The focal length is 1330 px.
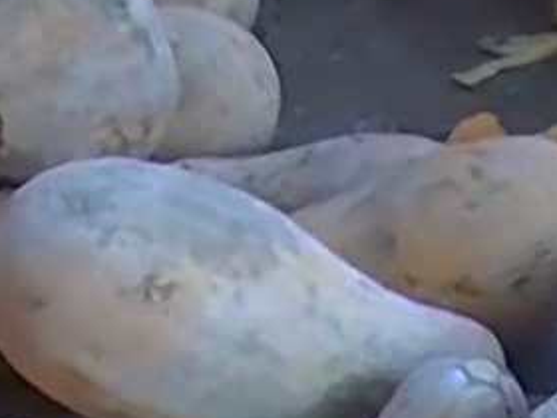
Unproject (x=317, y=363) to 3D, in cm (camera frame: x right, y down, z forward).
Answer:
(2.4, 9.7, 82.8)

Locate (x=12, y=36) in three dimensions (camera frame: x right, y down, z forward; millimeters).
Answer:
(-193, -124, 1006)

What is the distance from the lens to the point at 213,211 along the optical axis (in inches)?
33.75

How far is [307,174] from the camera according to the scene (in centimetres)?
130.1

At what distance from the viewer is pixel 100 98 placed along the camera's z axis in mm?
1096

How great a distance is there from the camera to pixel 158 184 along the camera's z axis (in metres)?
0.872

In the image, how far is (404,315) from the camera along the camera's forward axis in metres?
0.909

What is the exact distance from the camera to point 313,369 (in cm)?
82.4

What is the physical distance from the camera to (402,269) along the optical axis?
3.254 ft

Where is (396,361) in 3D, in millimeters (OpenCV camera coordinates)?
(77, 99, 853)

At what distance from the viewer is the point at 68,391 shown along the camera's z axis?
835 millimetres

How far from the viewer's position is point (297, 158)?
1309 millimetres
